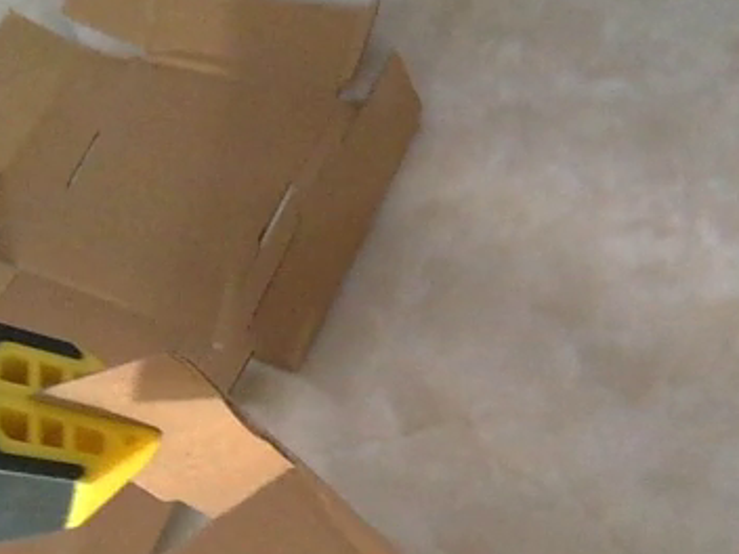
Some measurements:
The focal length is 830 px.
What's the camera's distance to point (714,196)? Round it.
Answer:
37 centimetres
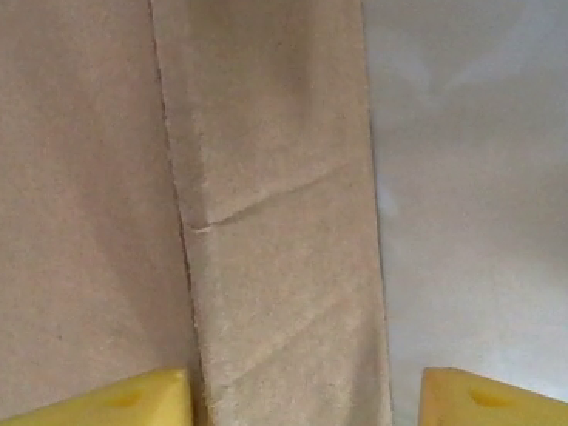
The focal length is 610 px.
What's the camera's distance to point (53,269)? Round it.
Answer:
12 centimetres
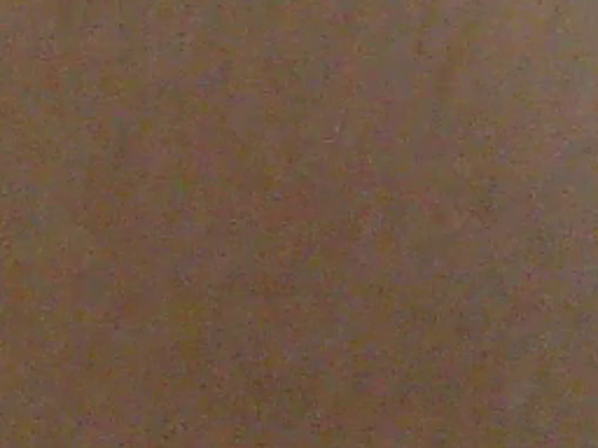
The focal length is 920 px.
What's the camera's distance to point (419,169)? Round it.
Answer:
5 centimetres
